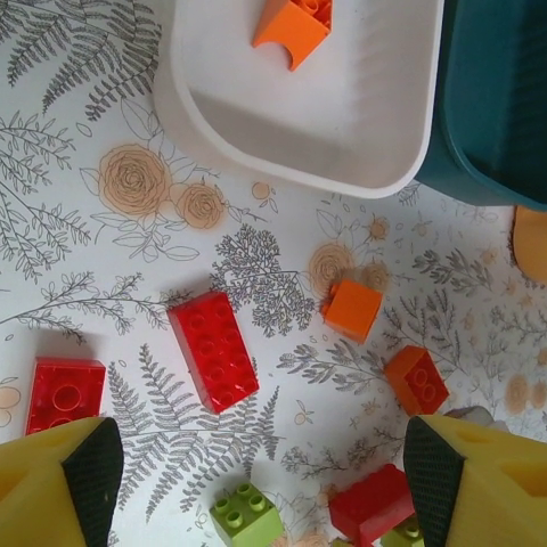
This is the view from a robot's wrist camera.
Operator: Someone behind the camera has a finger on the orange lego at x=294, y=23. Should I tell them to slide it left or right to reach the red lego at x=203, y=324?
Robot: left
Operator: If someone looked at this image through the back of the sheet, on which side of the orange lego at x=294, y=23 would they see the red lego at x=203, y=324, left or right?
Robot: right
